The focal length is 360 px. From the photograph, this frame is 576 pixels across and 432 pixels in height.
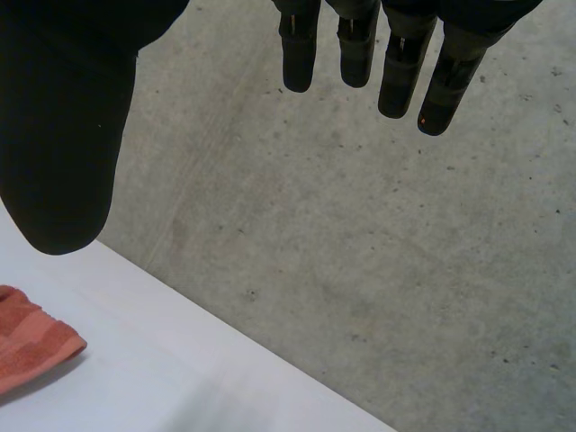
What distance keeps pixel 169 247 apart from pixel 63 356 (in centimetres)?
33.5

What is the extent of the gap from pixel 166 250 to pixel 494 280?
0.593 metres

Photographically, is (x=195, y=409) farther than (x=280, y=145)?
No

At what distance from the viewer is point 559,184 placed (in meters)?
0.567

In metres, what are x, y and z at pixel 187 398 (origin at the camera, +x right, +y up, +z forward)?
(-0.124, -0.236, 0.448)

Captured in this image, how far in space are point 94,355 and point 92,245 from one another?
31.0 cm

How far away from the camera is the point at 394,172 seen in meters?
0.610

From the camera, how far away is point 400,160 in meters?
0.607

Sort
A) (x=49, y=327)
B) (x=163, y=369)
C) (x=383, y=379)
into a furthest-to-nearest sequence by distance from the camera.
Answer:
(x=383, y=379) > (x=163, y=369) > (x=49, y=327)

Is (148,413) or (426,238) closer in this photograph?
(148,413)

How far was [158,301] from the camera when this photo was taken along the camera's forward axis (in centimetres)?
62.2

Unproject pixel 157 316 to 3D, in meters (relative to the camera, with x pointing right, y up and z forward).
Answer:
(-0.208, -0.170, 0.580)

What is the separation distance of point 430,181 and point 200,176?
1.357 ft

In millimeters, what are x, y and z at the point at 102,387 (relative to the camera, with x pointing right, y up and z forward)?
(-208, -199, 400)

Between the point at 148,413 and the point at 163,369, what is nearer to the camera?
the point at 148,413

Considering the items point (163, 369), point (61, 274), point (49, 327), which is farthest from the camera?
point (61, 274)

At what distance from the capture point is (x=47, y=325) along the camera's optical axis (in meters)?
0.390

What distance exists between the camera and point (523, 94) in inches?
22.37

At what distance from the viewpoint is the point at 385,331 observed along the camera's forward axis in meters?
0.629

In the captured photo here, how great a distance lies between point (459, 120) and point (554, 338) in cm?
39.7

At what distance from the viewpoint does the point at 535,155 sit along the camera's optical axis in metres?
0.571

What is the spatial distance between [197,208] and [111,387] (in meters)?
0.344

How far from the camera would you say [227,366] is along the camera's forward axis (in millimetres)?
549
